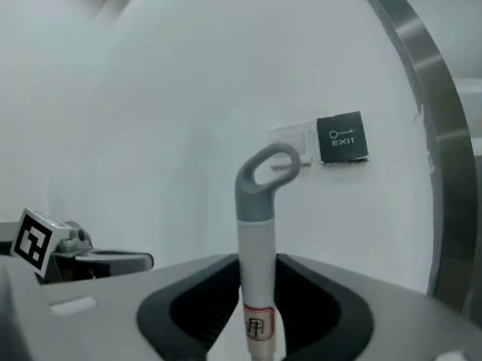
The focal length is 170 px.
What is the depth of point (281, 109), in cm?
34.8
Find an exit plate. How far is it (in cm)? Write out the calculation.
Position in the image: (340, 140)
Opposite edges: (317, 142), (365, 135)
Span in pixels = sqrt((365 - 317)^2 + (142 - 135)^2) = 49 px
Real span ≈ 8.9 cm
Depth = focal length * real span / span in pixels = 170 * 8.9 / 49 = 30.9 cm
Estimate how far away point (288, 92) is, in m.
0.343
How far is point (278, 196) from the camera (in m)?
0.340
